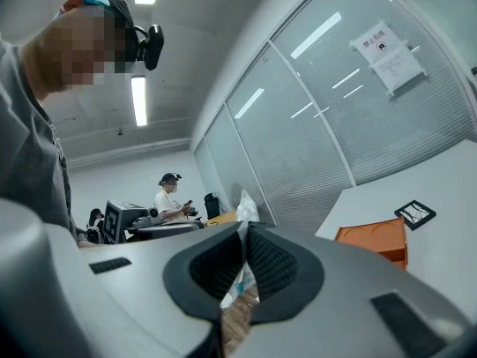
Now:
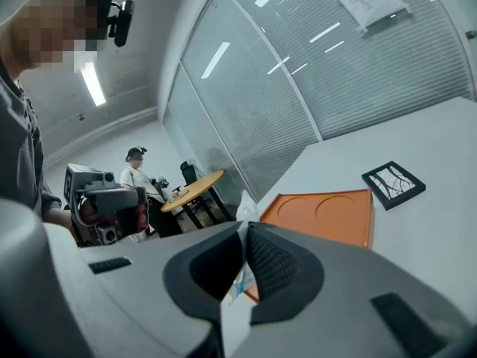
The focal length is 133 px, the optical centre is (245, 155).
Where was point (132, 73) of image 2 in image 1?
[173, 103]
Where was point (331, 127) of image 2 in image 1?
[364, 173]
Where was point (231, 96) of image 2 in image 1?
[273, 140]
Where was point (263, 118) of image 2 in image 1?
[302, 162]
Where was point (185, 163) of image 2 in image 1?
[210, 195]
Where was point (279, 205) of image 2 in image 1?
[342, 235]
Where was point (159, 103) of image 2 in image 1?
[193, 135]
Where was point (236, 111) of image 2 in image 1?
[276, 154]
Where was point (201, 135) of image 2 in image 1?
[234, 170]
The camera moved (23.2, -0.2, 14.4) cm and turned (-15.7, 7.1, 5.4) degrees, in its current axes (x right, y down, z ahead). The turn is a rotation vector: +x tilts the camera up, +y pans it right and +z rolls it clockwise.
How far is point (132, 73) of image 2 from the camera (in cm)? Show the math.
In image 1: (173, 103)
Lens distortion: too large to triangulate
Depth by eye: about 223.7 cm
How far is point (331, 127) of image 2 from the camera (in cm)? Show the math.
In image 1: (364, 173)
Lens distortion: too large to triangulate
Depth by eye: about 78.1 cm
